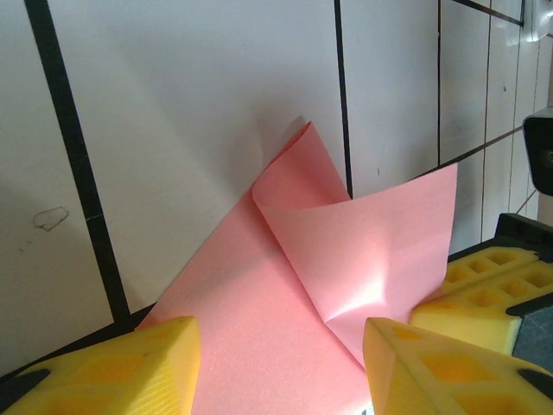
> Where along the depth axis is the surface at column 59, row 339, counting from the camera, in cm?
~7.3 centimeters
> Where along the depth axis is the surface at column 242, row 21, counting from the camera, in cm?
~9.8 centimeters
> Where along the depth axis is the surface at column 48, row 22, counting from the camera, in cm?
~6.6 centimeters
